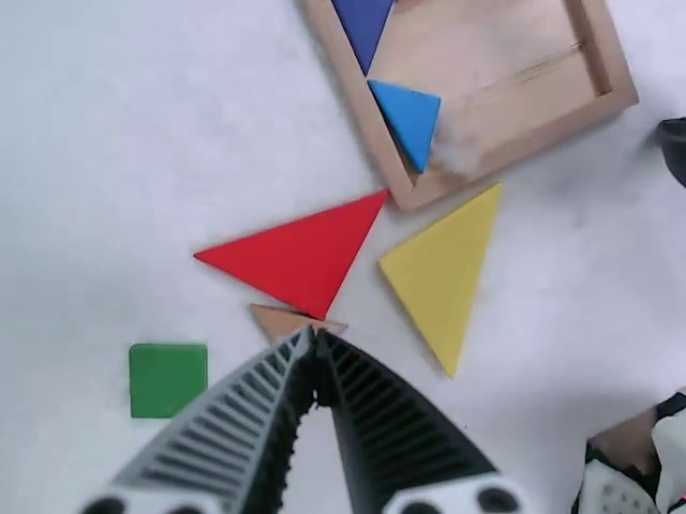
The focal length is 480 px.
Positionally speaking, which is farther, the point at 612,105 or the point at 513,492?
the point at 612,105

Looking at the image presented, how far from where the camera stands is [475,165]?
0.228 metres

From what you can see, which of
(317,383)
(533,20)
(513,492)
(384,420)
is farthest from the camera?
(533,20)

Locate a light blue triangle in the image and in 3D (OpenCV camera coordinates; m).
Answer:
(407, 119), at (0.030, -0.063, 0.221)

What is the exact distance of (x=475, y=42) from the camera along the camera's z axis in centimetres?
22.4

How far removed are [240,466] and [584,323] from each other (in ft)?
0.705

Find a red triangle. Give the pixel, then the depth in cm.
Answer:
(300, 256), 23.1 cm

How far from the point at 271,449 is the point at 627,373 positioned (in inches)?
8.95

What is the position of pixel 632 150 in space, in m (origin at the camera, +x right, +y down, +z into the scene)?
(0.141, -0.052, 0.237)

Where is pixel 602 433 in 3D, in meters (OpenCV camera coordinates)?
(0.135, 0.091, 0.252)

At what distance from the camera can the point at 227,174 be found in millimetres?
232

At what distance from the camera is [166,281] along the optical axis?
0.779ft

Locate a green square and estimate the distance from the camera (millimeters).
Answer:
[169, 377], 234 millimeters

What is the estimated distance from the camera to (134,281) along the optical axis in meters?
0.237

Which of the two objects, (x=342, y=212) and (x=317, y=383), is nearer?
(x=317, y=383)

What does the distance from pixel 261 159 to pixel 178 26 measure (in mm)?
70

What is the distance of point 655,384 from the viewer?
25.0cm

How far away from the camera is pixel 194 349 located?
23.3 centimetres

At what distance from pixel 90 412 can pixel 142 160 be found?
0.129 meters

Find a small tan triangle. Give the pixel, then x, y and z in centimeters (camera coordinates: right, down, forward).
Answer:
(284, 320), at (-2.9, 3.1, 23.9)

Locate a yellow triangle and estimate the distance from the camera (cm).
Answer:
(444, 272), 23.3 cm

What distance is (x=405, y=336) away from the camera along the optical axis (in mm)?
245
